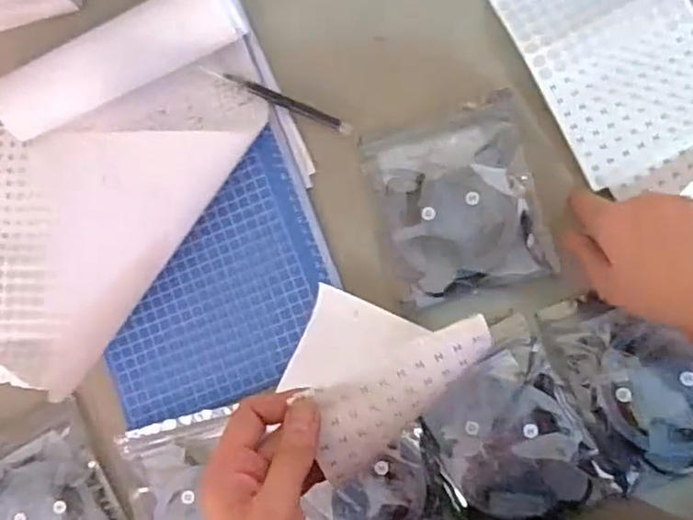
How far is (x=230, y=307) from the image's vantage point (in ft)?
1.759

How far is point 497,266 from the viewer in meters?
0.501

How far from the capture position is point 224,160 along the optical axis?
510mm

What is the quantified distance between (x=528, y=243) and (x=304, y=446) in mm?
243

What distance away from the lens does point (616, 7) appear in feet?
1.640

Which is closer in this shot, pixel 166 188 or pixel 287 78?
pixel 166 188

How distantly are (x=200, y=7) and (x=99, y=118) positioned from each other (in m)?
0.124

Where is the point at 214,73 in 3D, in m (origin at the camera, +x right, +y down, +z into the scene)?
(-0.110, -0.156, 0.540)

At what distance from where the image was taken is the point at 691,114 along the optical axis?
0.482 metres

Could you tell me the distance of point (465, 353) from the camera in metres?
0.375

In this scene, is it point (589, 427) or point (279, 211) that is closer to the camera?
point (589, 427)

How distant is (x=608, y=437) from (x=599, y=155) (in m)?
0.212

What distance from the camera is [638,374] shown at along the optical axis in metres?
0.478

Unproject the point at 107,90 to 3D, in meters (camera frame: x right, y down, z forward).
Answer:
(-0.198, -0.140, 0.533)

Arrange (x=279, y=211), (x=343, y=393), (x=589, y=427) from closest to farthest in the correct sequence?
(x=343, y=393)
(x=589, y=427)
(x=279, y=211)

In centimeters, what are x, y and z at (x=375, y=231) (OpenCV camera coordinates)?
(2.3, -2.3, 52.2)

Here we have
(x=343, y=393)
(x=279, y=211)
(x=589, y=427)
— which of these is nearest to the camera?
(x=343, y=393)

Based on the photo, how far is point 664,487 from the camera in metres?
0.473

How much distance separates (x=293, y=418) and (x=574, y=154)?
300 mm

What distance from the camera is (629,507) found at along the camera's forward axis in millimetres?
474

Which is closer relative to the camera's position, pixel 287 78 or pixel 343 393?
pixel 343 393

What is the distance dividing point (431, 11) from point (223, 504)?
0.406 metres

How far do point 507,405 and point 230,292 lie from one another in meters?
0.239
